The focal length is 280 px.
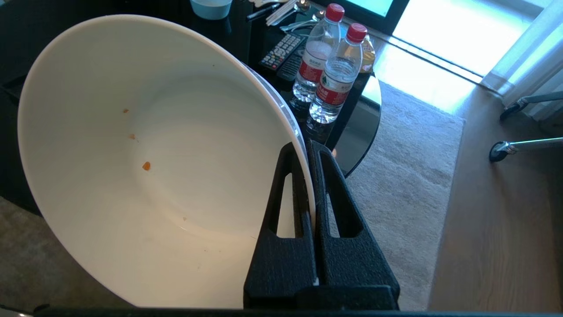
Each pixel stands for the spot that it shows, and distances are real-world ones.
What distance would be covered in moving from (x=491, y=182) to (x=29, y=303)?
1.664 m

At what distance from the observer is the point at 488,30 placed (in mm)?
1965

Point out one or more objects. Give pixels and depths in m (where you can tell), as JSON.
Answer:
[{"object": "desk", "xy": [365, 106], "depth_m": 0.696}, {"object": "white glossy deep-sided bowl", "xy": [145, 154]}]

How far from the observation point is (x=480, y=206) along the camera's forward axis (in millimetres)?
1147

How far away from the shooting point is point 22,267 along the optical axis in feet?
2.457

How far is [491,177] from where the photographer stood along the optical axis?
1253mm

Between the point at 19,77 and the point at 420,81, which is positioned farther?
the point at 420,81

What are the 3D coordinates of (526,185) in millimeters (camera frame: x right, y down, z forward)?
(1096, 113, 1262)

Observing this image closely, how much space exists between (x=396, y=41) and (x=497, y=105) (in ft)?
2.304

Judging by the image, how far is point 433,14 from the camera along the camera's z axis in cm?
201.3

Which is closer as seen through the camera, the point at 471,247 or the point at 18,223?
the point at 18,223

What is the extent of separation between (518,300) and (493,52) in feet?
5.172

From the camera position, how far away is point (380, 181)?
1.131 meters

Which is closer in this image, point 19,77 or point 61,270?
point 19,77

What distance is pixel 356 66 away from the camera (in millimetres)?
521

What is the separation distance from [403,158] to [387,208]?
28.3cm

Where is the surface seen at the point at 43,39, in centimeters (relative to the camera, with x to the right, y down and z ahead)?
(-52.4, -26.5, 61.5)

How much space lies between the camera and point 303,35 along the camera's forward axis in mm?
807
